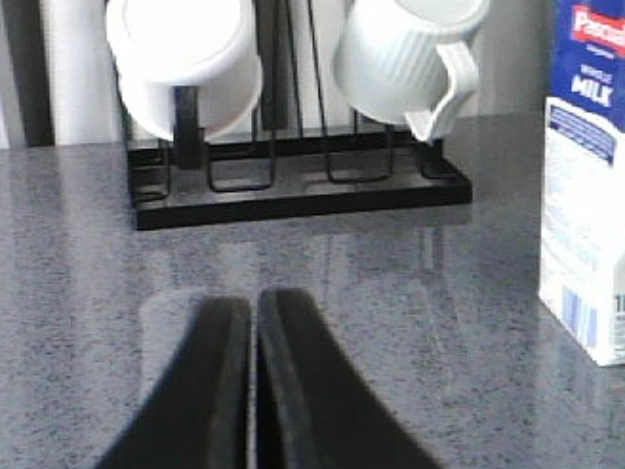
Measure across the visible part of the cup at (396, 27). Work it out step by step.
Real size ≈ 7.7 cm
Edge pixels: (352, 11), (471, 56)
Size in the image = √((471 − 352)² + (56 − 11)²) = 127 px
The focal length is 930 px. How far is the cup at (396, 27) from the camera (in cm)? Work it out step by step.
Depth = focal length × real size ÷ size in the image = 930 × 7.7 ÷ 127 = 56.4 cm
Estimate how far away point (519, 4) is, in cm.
81.0
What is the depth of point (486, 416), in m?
0.378
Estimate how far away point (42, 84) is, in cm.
76.9
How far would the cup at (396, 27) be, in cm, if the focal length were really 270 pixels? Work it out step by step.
Depth = focal length × real size ÷ size in the image = 270 × 7.7 ÷ 127 = 16.4 cm
